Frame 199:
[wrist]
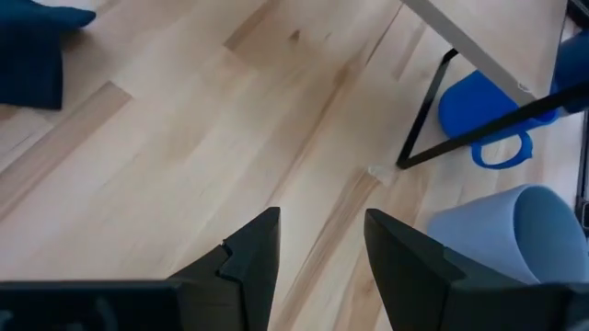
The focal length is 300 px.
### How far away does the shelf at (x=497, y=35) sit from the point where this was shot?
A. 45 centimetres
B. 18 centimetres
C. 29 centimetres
B.

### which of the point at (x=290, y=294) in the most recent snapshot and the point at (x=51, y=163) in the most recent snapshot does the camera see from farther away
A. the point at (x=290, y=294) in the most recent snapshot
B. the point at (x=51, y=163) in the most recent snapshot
A.

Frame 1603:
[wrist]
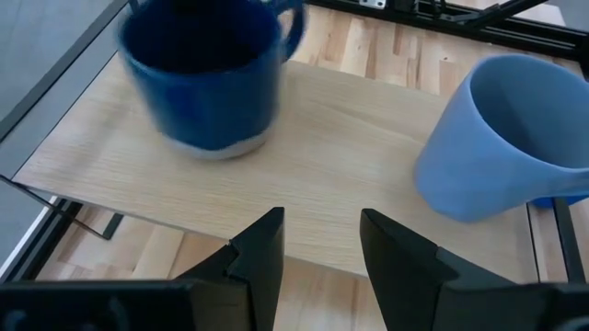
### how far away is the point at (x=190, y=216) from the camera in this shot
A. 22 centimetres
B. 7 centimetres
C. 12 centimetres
A.

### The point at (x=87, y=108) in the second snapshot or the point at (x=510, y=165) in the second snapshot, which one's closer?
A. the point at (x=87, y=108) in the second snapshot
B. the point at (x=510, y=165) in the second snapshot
B.

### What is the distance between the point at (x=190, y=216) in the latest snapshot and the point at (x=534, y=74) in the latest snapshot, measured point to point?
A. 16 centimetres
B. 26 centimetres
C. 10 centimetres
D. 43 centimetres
B.

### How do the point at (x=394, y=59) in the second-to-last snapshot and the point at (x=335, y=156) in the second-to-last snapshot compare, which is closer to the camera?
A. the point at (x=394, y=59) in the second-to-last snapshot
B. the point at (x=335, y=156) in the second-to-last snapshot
B.

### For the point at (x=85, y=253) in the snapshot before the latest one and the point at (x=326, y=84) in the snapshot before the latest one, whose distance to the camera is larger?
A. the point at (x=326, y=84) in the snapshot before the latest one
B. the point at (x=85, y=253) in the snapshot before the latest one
A.

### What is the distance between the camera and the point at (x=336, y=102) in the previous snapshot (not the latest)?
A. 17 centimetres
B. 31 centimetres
B.

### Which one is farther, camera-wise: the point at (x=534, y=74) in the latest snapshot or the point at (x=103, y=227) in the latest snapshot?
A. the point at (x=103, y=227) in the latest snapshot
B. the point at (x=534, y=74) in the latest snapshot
A.

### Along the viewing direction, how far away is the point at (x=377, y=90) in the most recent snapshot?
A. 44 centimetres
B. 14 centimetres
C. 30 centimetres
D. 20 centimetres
C.

